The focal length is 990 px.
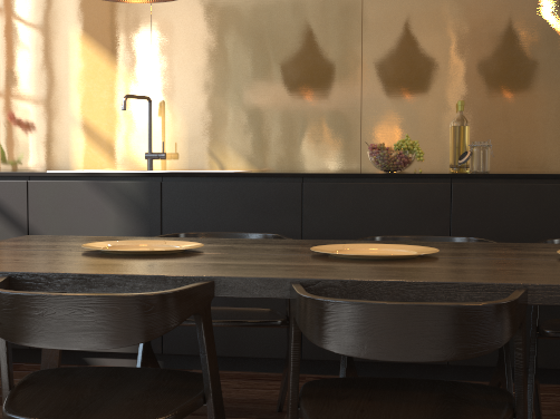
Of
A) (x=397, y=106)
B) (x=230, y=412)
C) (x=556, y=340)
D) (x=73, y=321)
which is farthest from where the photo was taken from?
(x=397, y=106)

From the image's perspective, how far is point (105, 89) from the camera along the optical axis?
201 inches

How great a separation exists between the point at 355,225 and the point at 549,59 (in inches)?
53.2

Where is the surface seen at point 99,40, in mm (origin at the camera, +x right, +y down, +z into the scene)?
(-934, -875, 5092)

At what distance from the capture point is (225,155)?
503cm

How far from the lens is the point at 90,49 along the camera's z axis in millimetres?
5102

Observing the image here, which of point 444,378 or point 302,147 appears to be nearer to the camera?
point 444,378

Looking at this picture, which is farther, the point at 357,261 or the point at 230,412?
the point at 230,412

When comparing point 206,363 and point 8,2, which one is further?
point 8,2

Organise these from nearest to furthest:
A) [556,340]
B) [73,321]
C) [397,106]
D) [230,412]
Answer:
1. [73,321]
2. [230,412]
3. [556,340]
4. [397,106]

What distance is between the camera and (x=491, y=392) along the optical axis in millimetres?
2288

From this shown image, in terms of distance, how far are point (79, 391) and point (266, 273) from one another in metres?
0.52

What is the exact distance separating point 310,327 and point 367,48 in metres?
3.12

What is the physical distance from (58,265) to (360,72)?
278 cm

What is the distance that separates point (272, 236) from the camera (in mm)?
3658

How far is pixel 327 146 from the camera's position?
4.96 metres

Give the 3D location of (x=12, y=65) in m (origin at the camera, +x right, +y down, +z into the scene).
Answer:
(-1.41, -0.76, 5.16)

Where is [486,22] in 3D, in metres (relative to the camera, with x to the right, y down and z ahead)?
(0.99, -0.90, 4.82)

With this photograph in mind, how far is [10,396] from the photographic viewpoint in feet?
7.32

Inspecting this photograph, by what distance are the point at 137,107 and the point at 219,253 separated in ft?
8.01

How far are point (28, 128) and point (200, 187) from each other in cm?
133

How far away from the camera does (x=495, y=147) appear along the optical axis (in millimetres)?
4845

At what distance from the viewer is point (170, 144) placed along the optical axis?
5.07 m
